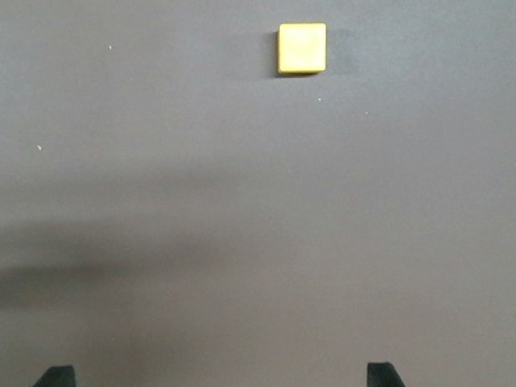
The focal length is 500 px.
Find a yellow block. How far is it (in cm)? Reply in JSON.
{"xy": [300, 40], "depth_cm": 54.2}
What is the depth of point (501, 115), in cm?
59.4
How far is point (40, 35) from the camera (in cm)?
58.6
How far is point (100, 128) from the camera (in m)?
0.606
